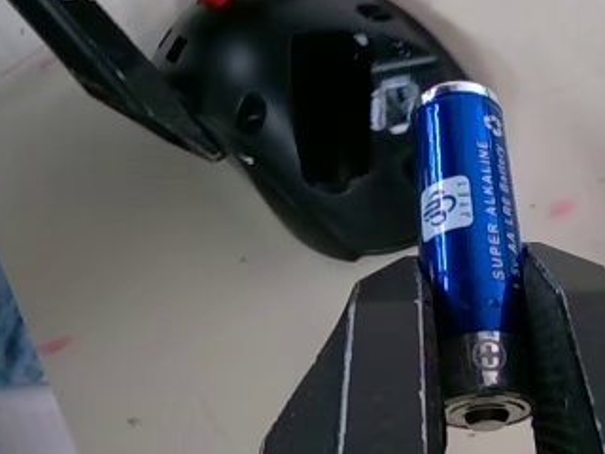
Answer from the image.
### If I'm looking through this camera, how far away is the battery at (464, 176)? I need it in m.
Around 0.101 meters

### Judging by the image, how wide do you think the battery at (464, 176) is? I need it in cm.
Around 1.3 centimeters

